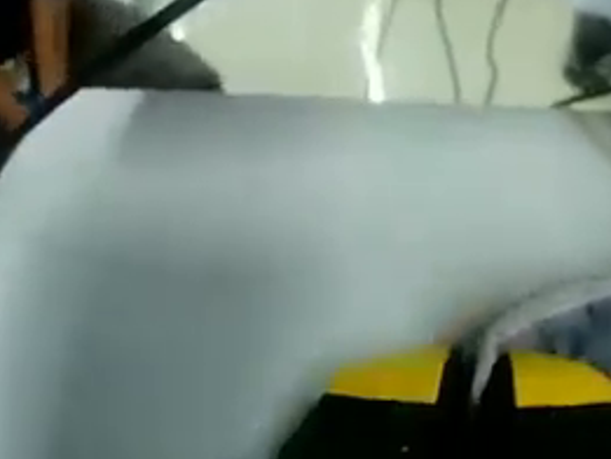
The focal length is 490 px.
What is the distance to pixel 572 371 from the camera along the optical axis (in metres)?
0.092

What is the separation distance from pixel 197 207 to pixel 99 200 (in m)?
0.040

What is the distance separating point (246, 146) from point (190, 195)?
1.37 inches

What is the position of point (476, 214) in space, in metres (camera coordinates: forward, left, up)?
(0.169, -0.060, 0.005)

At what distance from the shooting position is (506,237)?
16.0 cm

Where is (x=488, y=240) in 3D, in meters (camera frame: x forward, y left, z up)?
(0.160, -0.061, -0.005)

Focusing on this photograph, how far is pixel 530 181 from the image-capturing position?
0.181m

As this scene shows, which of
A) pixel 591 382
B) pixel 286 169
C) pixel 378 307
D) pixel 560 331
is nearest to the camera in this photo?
pixel 591 382

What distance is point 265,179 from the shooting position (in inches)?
7.27

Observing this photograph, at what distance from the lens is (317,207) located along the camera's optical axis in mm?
173

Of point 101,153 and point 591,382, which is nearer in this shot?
point 591,382

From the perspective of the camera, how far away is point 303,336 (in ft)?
0.451

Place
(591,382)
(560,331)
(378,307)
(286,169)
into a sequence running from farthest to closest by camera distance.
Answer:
(286,169)
(378,307)
(560,331)
(591,382)

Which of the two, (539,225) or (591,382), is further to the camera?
(539,225)

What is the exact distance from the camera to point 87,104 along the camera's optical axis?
0.721 ft

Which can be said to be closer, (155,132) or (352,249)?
(352,249)

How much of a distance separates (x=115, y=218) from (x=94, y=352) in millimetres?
53

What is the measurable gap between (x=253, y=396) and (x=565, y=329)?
83 millimetres

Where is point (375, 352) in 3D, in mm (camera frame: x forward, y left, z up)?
(132, -17, -34)

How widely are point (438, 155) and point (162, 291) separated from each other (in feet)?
0.390

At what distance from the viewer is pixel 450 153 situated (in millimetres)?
194

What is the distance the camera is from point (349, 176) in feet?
0.608
